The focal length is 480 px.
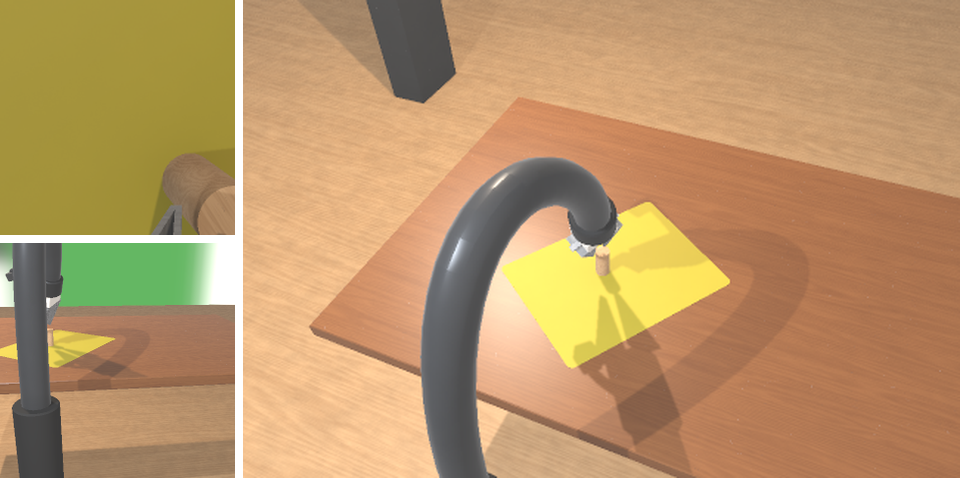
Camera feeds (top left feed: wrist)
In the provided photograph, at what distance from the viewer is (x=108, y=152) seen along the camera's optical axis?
0.709 ft

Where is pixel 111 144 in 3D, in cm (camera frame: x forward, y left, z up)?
(21.6, 0.2, -1.2)

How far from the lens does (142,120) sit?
21.6 centimetres

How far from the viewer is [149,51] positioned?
0.21 m

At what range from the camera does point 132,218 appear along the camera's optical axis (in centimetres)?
22.3

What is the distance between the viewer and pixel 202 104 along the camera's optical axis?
0.22 m

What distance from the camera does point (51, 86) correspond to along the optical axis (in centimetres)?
20.8

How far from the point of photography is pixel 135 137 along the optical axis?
0.22 metres

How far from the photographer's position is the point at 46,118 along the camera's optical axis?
21.0 cm

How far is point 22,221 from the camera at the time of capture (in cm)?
21.5
